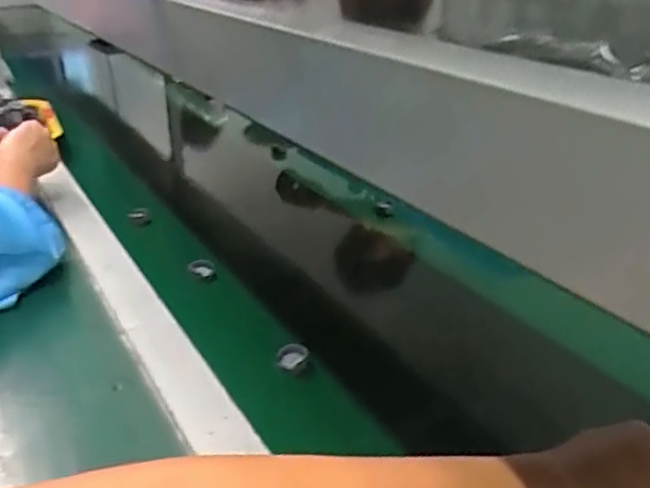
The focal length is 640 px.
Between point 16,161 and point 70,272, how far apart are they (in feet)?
0.75

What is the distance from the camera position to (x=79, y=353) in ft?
1.99

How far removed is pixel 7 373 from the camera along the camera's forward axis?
0.59 metres

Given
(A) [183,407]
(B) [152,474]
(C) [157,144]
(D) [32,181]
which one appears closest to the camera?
(B) [152,474]

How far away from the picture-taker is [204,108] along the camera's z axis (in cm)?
159.1

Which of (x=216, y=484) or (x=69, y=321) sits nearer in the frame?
(x=216, y=484)

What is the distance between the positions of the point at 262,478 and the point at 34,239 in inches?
19.90

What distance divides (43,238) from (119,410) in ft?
0.80

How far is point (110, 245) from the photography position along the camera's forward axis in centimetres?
79.9

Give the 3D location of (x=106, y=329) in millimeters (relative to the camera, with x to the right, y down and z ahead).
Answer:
(-217, 85, 626)

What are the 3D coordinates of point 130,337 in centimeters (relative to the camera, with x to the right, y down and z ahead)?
(-19.0, 9.1, 61.3)

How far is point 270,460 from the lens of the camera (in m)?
0.30

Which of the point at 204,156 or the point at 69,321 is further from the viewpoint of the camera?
the point at 204,156

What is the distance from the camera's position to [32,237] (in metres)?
0.69

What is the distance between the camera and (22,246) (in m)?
0.66

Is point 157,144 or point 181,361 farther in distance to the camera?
point 157,144

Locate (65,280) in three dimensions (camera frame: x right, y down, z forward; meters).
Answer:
(-0.286, 0.040, 0.689)

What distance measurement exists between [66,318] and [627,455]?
0.53 m

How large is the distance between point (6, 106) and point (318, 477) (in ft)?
4.19

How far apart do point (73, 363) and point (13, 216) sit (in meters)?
0.19

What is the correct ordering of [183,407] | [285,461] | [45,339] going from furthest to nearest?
[45,339] > [183,407] > [285,461]

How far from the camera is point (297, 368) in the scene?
58.2 cm

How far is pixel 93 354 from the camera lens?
60.4 cm
